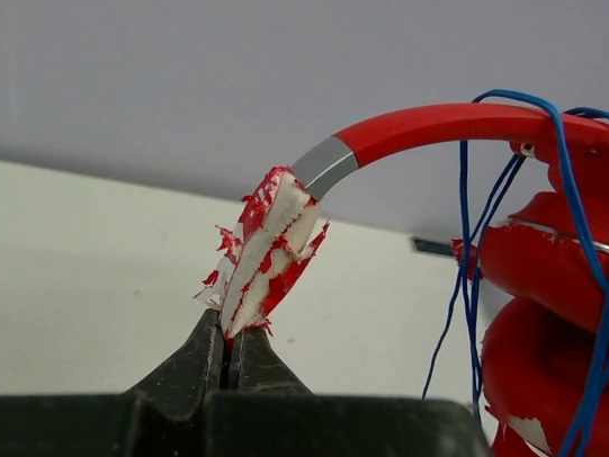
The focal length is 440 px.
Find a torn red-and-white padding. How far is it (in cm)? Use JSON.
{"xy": [268, 248], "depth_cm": 11.3}
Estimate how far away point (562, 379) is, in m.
0.153
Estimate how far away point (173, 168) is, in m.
0.605
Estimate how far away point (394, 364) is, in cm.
60.8
